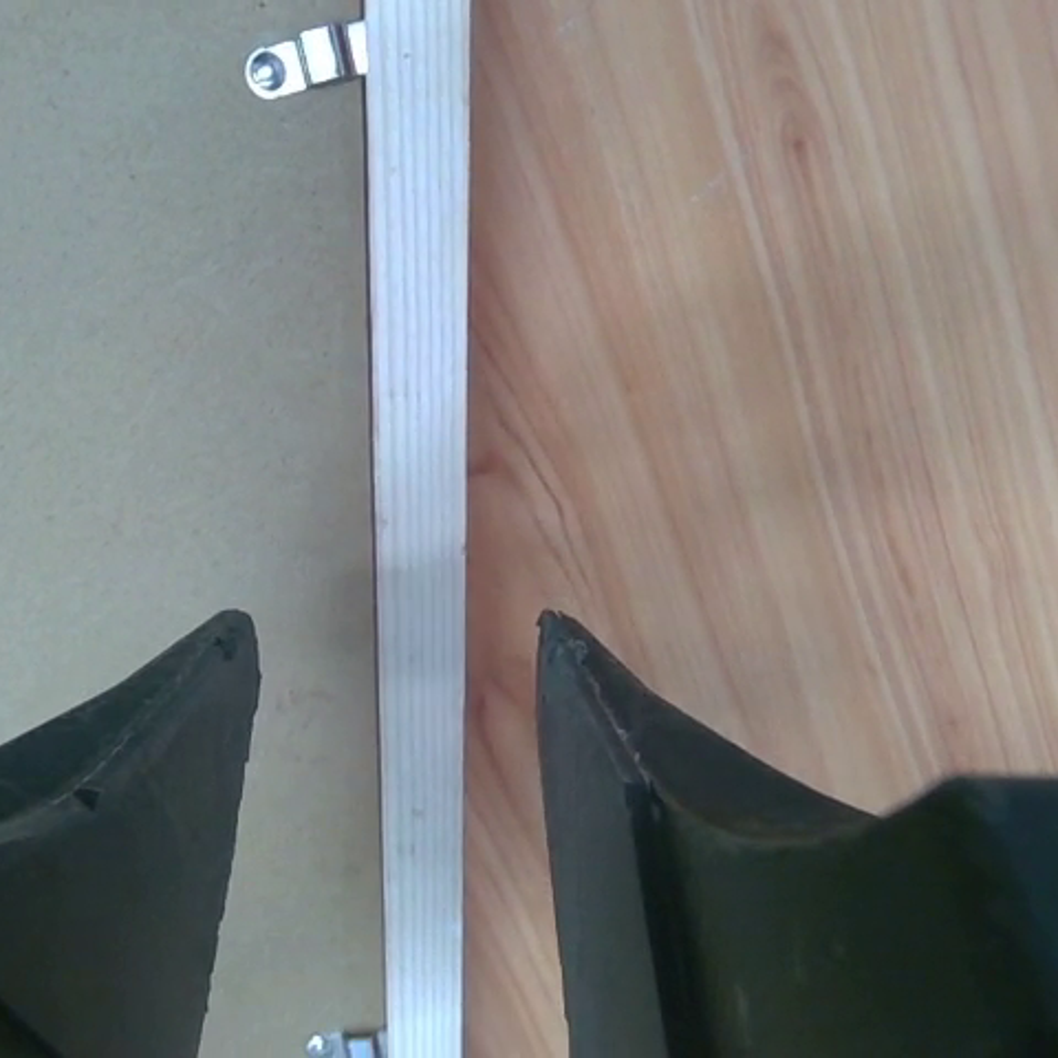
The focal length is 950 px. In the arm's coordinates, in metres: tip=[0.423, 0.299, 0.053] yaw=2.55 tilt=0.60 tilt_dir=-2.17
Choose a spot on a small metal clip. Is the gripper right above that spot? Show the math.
Small metal clip: pixel (311, 60)
Going straight down, the gripper lands at: (391, 581)
Error right in the image ≈ -0.011 m
Error up in the image ≈ 0.089 m
Image right, in the arm's axes = (cos(yaw), sin(yaw)) = (cos(2.55), sin(2.55)) = (-0.830, 0.558)
Image up, in the arm's axes = (-sin(yaw), cos(yaw)) = (-0.558, -0.830)
Move = error right * image right + error up * image up = -0.011 * (-0.830, 0.558) + 0.089 * (-0.558, -0.830) = (-0.041, -0.080) m
New position = tip + move = (0.423, 0.299) + (-0.041, -0.080) = (0.382, 0.219) m
Length of the move = sqrt((-0.041)^2 + (-0.080)^2) = 0.090 m
Lined up (within 0.02 m)? 0.090 >= 0.02, so no
